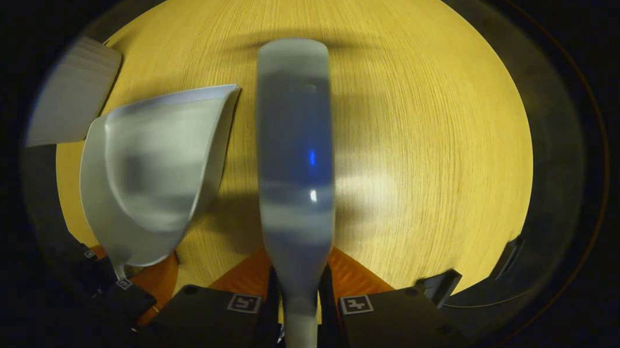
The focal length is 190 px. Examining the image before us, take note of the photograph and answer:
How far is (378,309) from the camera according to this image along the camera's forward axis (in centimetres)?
5.3

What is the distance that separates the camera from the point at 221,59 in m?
0.113

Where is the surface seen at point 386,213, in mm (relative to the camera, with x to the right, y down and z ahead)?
(56, 33, 127)

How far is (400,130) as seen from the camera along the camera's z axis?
11.9 cm

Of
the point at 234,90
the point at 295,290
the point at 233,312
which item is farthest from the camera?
the point at 234,90

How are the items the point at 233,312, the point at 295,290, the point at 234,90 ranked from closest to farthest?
the point at 233,312 < the point at 295,290 < the point at 234,90

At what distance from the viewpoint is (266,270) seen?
3.60 inches

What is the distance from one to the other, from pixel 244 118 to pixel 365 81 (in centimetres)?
9.1

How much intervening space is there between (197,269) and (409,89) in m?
0.256

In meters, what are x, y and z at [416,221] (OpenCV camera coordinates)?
(0.085, 0.042, 0.127)

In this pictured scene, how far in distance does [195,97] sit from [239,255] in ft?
0.494

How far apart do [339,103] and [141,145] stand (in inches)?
6.78

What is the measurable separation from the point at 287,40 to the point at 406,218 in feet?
0.497

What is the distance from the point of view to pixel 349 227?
128 millimetres

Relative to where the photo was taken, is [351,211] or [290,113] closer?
[290,113]

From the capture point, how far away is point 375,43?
11.1 cm

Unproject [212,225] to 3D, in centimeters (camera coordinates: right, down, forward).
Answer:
(-7.7, 4.6, 12.9)

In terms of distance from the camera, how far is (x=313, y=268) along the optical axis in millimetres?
84

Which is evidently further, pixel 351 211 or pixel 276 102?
pixel 351 211

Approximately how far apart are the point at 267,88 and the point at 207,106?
0.258 ft

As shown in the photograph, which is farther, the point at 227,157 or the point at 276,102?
the point at 227,157

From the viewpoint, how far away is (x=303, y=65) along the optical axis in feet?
0.224

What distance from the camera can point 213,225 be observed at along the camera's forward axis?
0.129 m
